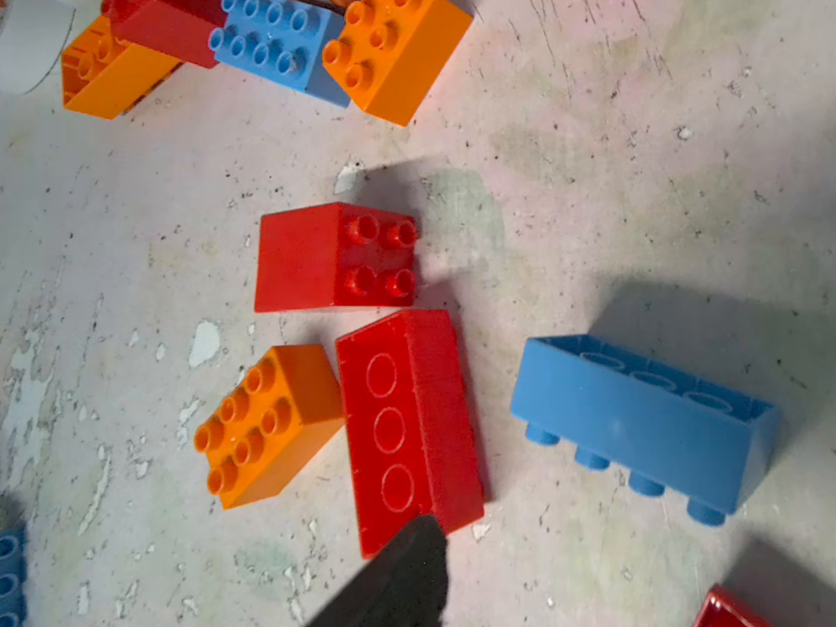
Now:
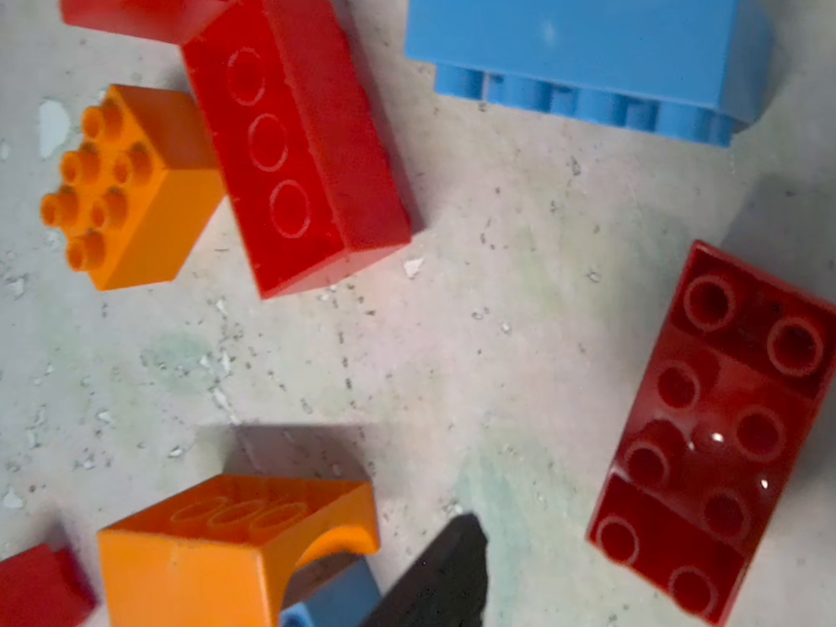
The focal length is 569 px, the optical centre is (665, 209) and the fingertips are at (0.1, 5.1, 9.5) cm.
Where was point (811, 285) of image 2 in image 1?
out of view
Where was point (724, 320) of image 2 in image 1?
out of view
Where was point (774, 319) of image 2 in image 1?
out of view
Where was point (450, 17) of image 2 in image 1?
[547, 398]
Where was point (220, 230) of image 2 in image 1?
[325, 462]
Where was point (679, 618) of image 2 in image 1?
out of view
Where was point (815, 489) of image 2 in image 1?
out of view
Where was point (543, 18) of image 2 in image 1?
[613, 415]
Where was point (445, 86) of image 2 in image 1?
[531, 435]
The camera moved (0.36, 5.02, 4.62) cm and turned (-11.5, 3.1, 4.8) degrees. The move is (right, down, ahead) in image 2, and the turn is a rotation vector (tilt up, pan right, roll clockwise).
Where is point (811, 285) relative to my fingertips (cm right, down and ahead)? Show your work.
Same point in image 1: out of view, so can't triangulate
Depth ≈ 11.7 cm
Right of the camera ≈ 3.0 cm
Down from the camera ≈ 1.4 cm
Offset = (right, down, depth) − fingertips = (3.0, 1.4, 11.7) − (0.1, 5.1, 9.5) = (2.9, -3.7, 2.2) cm
Would closing now pinch that exact spot? no
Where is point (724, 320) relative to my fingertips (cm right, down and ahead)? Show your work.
Same point in image 1: out of view, so can't triangulate
Depth ≈ 10.0 cm
Right of the camera ≈ 1.0 cm
Down from the camera ≈ 1.8 cm
Offset = (right, down, depth) − fingertips = (1.0, 1.8, 10.0) − (0.1, 5.1, 9.5) = (0.9, -3.3, 0.5) cm
Would closing now pinch that exact spot? no
